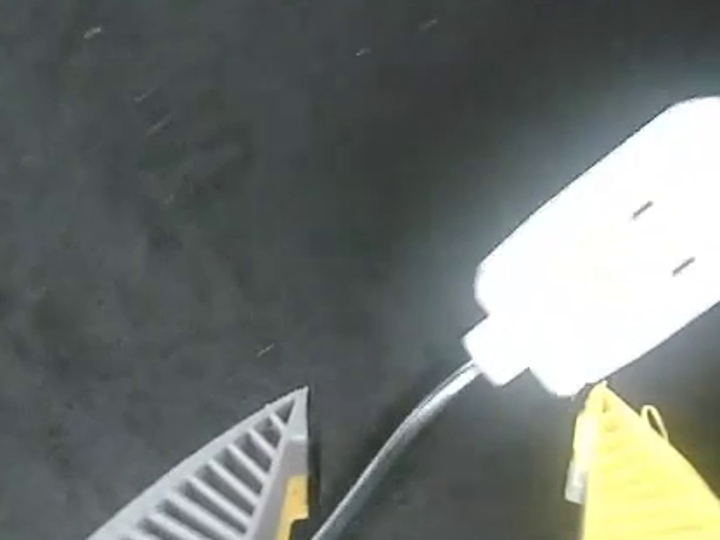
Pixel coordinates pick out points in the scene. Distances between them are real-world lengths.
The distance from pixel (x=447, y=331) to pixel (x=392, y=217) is 2.6 cm.
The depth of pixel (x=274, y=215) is 15.9 cm.
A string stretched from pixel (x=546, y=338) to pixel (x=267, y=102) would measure 7.1 cm.
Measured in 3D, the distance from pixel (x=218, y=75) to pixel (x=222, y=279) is 4.0 cm.
